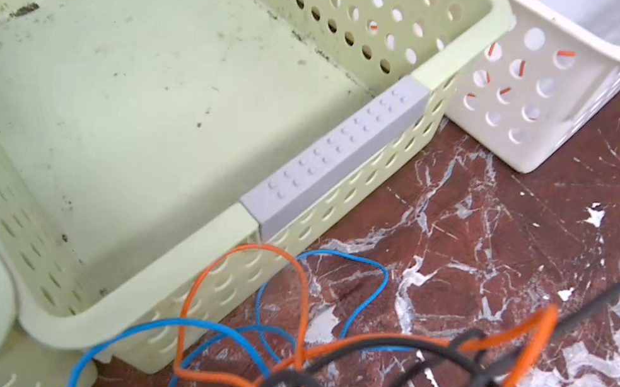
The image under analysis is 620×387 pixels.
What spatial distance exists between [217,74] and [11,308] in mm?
196

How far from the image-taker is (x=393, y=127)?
0.497 ft

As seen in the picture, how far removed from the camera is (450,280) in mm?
208

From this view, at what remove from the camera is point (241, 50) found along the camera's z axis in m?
0.288

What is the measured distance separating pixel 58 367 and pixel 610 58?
0.233 meters

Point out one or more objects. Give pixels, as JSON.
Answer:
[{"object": "dark cable", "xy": [612, 292]}]

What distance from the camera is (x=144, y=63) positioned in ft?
0.914

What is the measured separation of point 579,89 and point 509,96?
0.118ft

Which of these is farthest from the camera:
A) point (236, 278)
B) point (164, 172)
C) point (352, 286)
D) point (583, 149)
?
point (583, 149)

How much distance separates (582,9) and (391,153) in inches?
8.58

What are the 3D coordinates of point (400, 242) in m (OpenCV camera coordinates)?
(0.046, 0.025, 0.218)

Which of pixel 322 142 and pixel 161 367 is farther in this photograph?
pixel 161 367

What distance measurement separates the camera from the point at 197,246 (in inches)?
4.72

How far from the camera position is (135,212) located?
0.719ft

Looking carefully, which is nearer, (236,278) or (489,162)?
(236,278)

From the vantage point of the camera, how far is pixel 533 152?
0.226m

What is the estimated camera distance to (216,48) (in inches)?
11.36

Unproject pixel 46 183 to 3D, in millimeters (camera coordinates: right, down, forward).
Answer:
(-144, -5, 228)
